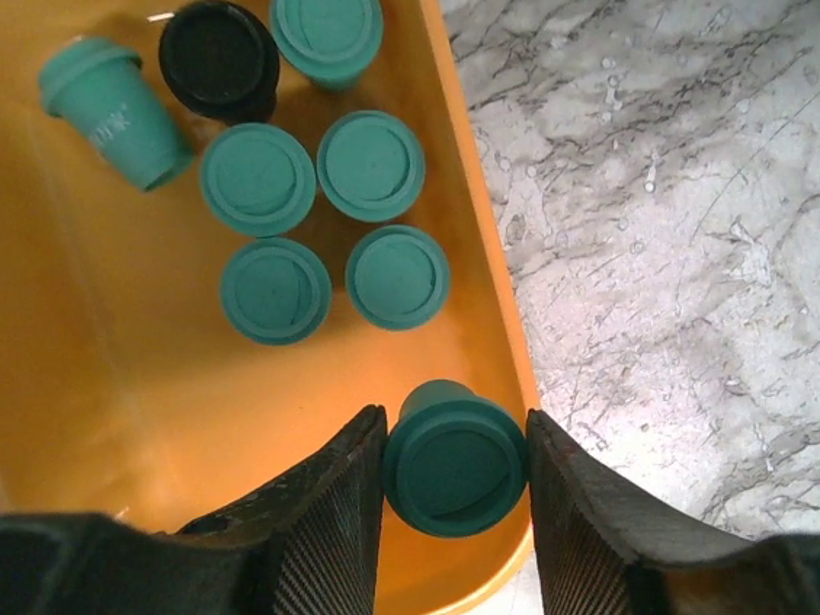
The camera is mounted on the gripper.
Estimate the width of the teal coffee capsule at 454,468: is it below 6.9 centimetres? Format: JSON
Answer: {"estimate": true}
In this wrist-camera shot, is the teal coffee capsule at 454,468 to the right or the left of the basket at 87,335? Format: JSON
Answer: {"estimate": "right"}
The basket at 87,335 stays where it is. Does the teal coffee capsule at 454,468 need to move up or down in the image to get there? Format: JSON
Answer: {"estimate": "up"}
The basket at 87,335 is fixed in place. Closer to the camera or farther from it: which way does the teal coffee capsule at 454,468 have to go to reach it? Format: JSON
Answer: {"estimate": "farther"}
